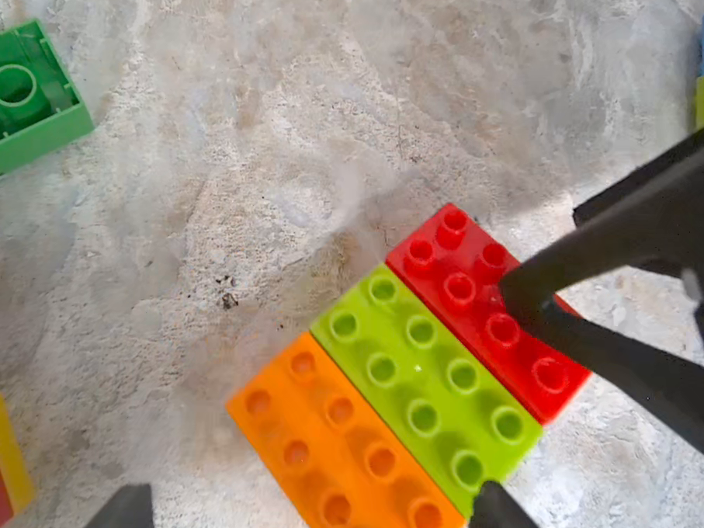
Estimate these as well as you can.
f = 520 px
grip width for the green brick located at (459, 420): 0.03 m.
